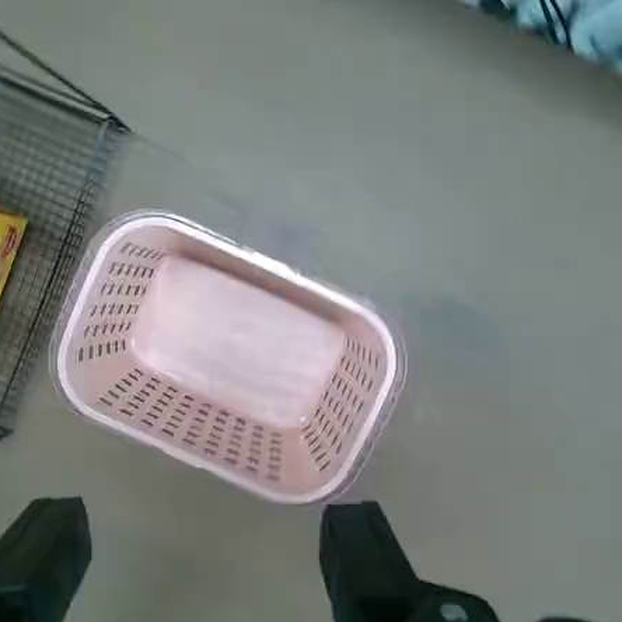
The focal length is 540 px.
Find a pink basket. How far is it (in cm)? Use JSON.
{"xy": [192, 346], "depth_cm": 64.5}
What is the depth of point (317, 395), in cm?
64.0
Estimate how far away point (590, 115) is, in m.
0.598
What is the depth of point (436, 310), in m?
0.631
